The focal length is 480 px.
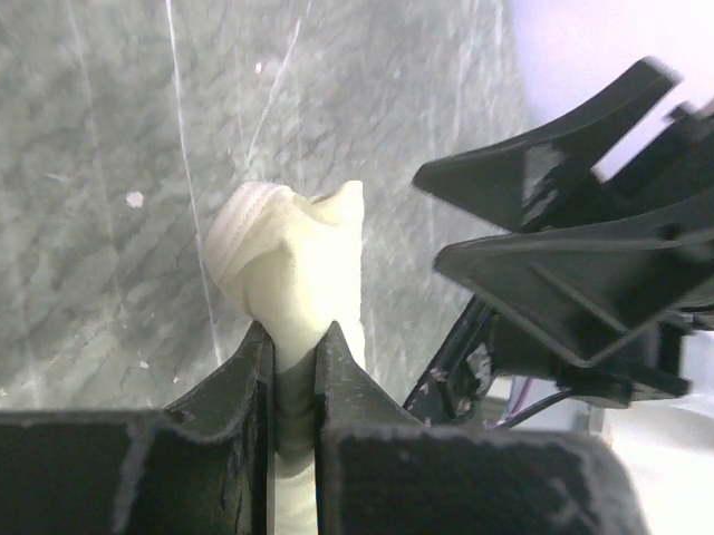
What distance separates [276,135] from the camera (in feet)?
0.83

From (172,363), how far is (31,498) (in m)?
0.19

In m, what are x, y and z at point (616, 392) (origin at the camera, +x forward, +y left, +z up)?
(0.376, -0.196, -0.095)

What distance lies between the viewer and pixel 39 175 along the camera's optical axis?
0.529 ft

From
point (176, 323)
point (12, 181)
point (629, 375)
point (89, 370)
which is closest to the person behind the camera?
point (12, 181)

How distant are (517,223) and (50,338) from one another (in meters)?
0.23

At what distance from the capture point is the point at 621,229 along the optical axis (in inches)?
7.21

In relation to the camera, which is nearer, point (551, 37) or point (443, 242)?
point (443, 242)

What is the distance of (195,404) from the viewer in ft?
0.26

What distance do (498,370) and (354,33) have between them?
12.32 inches

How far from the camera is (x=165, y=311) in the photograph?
0.663 feet

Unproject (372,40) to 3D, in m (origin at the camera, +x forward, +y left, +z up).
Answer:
(0.319, -0.010, 0.150)

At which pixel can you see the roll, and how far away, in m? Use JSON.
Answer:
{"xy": [292, 262], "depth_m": 0.116}

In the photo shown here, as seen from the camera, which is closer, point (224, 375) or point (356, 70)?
point (224, 375)

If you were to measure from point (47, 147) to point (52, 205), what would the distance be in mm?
21

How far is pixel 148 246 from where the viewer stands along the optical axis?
19.5 centimetres

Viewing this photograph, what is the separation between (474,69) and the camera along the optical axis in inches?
17.62

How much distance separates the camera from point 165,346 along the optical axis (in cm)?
20.2
